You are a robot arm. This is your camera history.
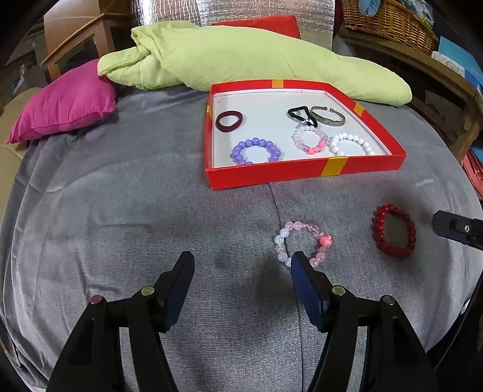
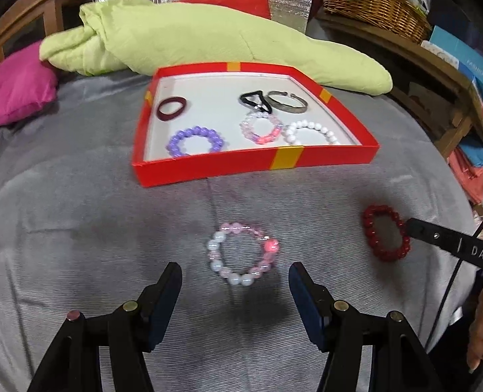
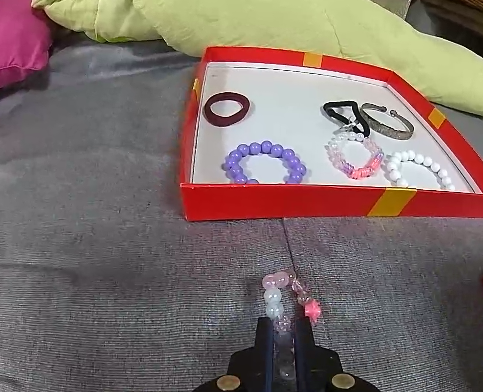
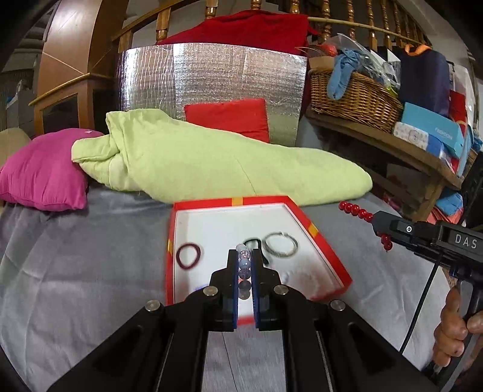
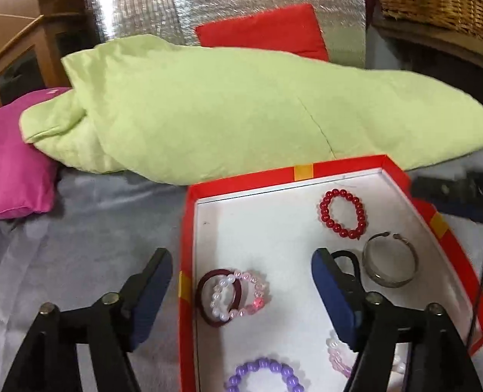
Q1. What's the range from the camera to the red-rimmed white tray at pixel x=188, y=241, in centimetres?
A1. Depth: 22.8 centimeters.

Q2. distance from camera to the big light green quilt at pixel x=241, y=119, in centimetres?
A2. The camera is 25.3 centimeters from the big light green quilt at pixel x=241, y=119.

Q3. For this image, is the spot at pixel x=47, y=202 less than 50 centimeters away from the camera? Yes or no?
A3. Yes

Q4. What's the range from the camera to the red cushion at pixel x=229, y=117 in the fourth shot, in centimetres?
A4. Close to 82.5 centimeters.

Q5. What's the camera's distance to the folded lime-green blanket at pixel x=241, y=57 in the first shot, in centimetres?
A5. I'd estimate 28.9 centimeters.

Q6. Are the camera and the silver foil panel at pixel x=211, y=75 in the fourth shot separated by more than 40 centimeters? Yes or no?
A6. Yes

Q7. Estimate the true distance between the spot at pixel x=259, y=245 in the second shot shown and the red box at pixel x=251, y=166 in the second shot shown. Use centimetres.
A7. ~7.4 centimeters

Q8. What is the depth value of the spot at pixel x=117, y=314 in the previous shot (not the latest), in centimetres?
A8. Somewhere near 18.5 centimeters.

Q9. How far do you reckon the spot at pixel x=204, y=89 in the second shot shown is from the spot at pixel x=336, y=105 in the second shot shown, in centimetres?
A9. Just about 20.6 centimeters.

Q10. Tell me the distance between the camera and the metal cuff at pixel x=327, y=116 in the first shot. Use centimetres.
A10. About 26.4 centimeters from the camera.

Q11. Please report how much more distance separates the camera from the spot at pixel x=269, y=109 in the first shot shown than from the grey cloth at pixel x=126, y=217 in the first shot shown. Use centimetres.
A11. The gap is 10.6 centimeters.

